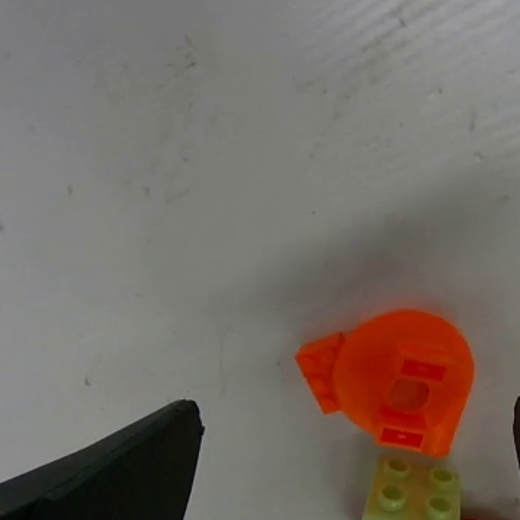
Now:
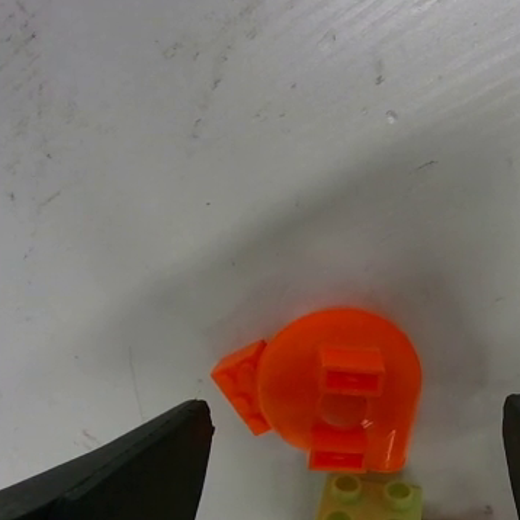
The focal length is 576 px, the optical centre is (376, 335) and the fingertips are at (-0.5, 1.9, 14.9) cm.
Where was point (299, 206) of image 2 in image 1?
[391, 222]
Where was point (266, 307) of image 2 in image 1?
[349, 303]
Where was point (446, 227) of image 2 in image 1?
[512, 251]
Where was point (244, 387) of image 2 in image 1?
[322, 370]
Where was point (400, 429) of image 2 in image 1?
[452, 419]
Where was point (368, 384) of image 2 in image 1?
[435, 374]
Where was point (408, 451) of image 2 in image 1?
[455, 441]
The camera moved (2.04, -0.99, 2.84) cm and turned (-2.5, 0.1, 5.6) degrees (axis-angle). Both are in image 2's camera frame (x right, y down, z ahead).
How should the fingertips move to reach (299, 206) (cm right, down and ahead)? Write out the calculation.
Same point in image 1: (391, 222)
Lens distortion: small
Without the rotation = (391, 222) rotated by (2.5, -0.1, -5.6) degrees = (378, 195)
Shift in x = 378 - 299 = 79 px
Pixels from centre = 378 - 376 = 2 px
Depth = (focal length × move right - pixels from centre × move ahead) / shift = (576 × 2.04 - 2 × 2.84) / 79 = (1175.04 - 5.68) / 79 = 1169.36 / 79 = 14.8 cm
Right of the camera = (x - centre x) × depth / focal length = (299 - 376) × 14.8 / 576 = -2.0 cm
Down from the camera = (y - centre y) × depth / focal length = (206 - 335) × 14.8 / 576 = -3.3 cm
From the fingertips = (right, down, depth) - fingertips = (-2.0, -3.3, 14.8) - (-0.5, 1.9, 14.9) = (-1.5, -5.2, -0.1) cm
Would closing now pinch that exact spot? no
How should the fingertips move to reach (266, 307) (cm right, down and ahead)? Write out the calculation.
Same point in image 1: (349, 303)
Lens distortion: small
Without the rotation = (349, 303) rotated by (2.5, -0.1, -5.6) degrees = (344, 281)
Shift in x = 344 - 266 = 78 px
Pixels from centre = 344 - 376 = -32 px
Depth = (focal length × move right - pixels from centre × move ahead) / shift = (576 × 2.04 - (-32) × 2.84) / 78 = (1175.04 - (-90.88)) / 78 = 1265.92 / 78 = 16.2 cm
Right of the camera = (x - centre x) × depth / focal length = (266 - 376) × 16.2 / 576 = -3.1 cm
Down from the camera = (y - centre y) × depth / focal length = (307 - 335) × 16.2 / 576 = -0.8 cm
From the fingertips = (right, down, depth) - fingertips = (-3.1, -0.8, 16.2) - (-0.5, 1.9, 14.9) = (-2.6, -2.7, 1.3) cm
Would closing now pinch that exact spot? no
